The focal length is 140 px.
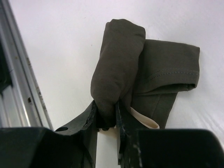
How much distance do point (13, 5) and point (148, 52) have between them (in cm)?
30.0

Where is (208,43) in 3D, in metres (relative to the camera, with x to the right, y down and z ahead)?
(0.102, -0.044, 0.146)

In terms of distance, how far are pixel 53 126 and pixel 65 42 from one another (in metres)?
0.127

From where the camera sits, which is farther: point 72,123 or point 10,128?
point 72,123

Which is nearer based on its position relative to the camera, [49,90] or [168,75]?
[168,75]

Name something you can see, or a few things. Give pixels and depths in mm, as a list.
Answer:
- thick roll (119, 60): 133 mm

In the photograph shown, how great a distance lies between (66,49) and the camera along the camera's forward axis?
21.3cm

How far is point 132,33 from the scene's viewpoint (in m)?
0.146

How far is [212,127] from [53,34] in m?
0.251

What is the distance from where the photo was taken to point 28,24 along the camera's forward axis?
0.254m

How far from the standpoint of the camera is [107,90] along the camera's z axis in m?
0.122

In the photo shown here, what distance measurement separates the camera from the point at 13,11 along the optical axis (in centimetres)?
27.6

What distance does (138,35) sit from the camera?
149mm

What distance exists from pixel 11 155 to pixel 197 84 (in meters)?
0.159

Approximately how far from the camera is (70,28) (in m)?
0.216

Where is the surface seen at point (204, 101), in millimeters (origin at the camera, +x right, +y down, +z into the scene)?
(93, 17, 139)

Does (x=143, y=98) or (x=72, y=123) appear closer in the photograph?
(x=72, y=123)

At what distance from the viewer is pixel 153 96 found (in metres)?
0.152
